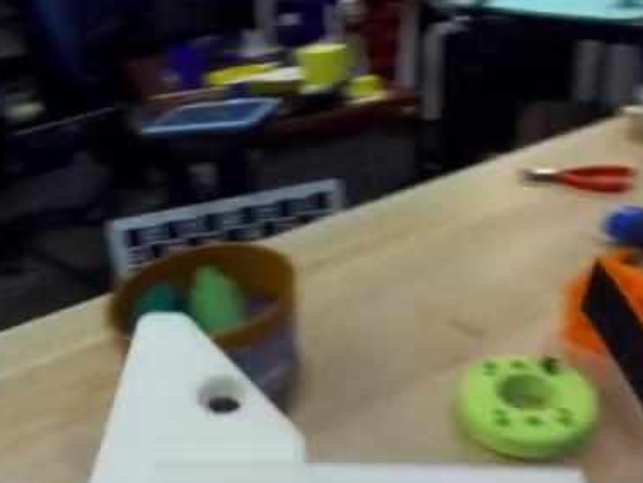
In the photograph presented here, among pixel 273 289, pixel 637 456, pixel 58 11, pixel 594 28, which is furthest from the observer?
pixel 58 11

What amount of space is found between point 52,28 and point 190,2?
897mm

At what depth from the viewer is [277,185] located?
3340mm

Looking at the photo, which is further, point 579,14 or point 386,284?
point 579,14

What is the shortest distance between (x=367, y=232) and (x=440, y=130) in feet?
8.04

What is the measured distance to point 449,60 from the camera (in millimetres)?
2862

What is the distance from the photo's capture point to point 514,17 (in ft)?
8.01

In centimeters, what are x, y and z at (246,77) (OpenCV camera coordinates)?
(-25.9, -56.4, 213.5)

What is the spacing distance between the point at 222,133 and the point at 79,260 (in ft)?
5.18

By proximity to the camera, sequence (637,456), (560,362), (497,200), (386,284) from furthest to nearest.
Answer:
(497,200), (386,284), (560,362), (637,456)

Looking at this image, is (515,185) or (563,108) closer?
(515,185)

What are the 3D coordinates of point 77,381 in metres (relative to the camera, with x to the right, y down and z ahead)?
(-0.210, 0.120, 0.527)

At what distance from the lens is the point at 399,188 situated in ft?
10.05

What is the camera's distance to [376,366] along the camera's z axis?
1.646 feet

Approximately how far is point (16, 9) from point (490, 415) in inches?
170.13

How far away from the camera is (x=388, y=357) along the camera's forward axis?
509 mm

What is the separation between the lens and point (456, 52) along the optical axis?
9.214ft

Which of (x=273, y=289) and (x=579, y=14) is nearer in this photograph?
(x=273, y=289)

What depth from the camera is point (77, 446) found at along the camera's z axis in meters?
0.46

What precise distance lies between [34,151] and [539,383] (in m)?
3.02

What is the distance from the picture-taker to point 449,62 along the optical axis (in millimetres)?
2862

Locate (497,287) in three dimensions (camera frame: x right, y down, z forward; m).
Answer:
(0.164, 0.043, 0.588)

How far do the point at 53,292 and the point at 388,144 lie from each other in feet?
6.85
